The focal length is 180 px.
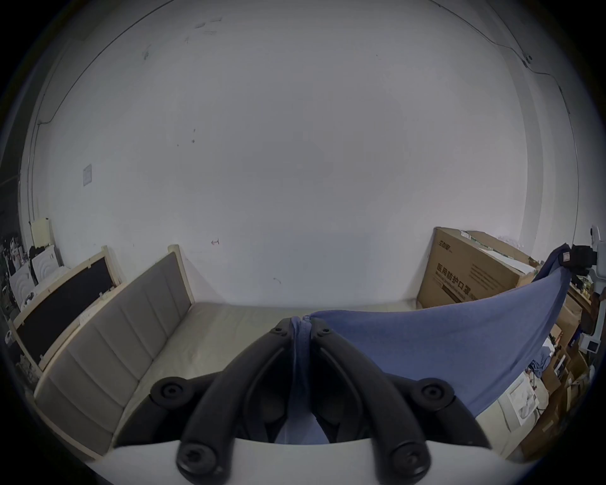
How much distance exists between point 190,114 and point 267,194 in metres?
0.645

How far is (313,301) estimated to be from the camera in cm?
102.2

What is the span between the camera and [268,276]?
3.173 feet

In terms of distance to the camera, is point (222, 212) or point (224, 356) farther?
point (222, 212)

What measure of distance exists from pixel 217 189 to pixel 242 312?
0.683m

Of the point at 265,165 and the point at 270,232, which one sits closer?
the point at 265,165

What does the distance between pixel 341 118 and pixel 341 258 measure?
0.704 m

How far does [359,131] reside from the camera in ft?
2.359

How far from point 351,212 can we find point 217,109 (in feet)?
2.839

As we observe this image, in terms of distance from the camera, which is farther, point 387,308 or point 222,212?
point 387,308

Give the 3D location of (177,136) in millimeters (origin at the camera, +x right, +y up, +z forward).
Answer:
(-679, 578, 696)

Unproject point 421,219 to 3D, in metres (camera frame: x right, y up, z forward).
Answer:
(0.664, 0.135, 0.863)

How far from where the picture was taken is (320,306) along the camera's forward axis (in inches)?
40.22

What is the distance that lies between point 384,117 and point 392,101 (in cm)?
11.5

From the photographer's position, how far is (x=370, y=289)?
1002mm

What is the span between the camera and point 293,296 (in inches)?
39.85

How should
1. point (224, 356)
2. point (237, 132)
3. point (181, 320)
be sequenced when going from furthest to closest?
point (181, 320), point (237, 132), point (224, 356)

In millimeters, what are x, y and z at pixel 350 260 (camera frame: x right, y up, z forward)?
(252, -94, 940)

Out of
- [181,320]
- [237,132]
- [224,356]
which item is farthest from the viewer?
[181,320]

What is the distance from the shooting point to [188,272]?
37.88 inches

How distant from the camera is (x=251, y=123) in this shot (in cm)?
70.3

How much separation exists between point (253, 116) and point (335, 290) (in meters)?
1.019

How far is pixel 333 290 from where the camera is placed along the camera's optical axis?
39.34 inches
